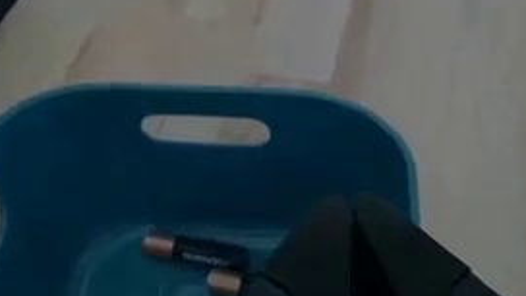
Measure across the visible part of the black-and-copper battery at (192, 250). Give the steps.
Physical size ≈ 4.4 cm
Opposite edges: (143, 242), (248, 260)
Size in the image = sqrt((248 - 143)^2 + (260 - 242)^2) = 107 px
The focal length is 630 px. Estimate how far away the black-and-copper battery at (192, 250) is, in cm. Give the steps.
Depth = focal length * physical size / size in the image = 630 * 4.4 / 107 = 25.9 cm
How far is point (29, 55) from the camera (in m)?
0.347
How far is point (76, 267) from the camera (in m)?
0.255
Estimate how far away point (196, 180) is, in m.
0.249
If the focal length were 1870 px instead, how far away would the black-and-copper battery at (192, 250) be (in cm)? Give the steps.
Depth = focal length * physical size / size in the image = 1870 * 4.4 / 107 = 76.9 cm
